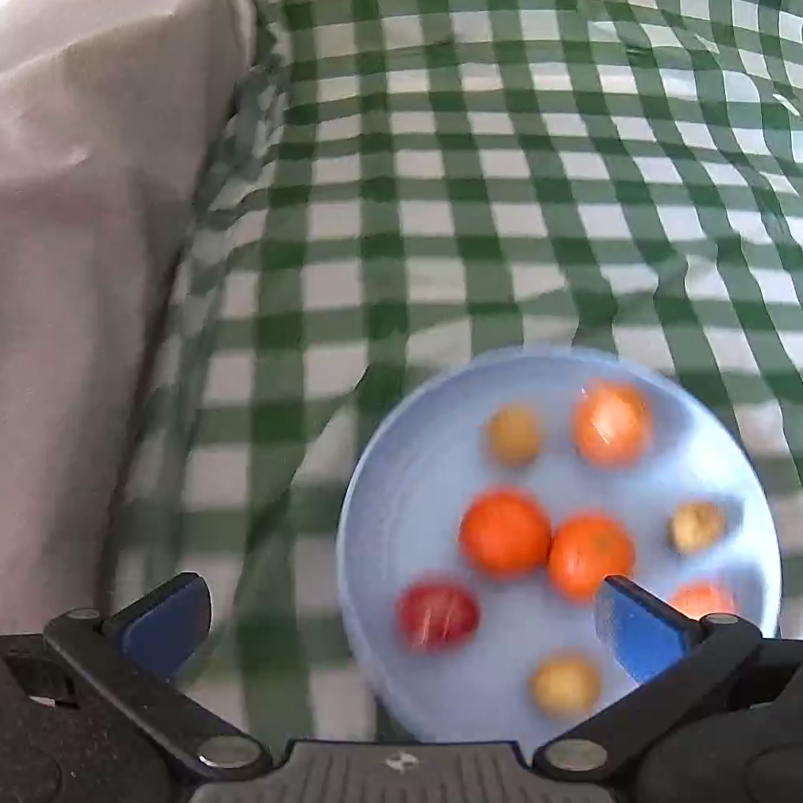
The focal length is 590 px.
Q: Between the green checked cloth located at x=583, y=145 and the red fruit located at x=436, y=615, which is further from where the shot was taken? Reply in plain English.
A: It would be the green checked cloth.
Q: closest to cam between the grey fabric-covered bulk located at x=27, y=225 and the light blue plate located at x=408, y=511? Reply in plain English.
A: The grey fabric-covered bulk is nearer.
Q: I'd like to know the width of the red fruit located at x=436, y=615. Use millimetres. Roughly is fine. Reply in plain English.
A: Around 32 millimetres across.
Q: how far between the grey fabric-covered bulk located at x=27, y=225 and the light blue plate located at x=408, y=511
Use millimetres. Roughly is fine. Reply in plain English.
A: Estimated: 200 millimetres.
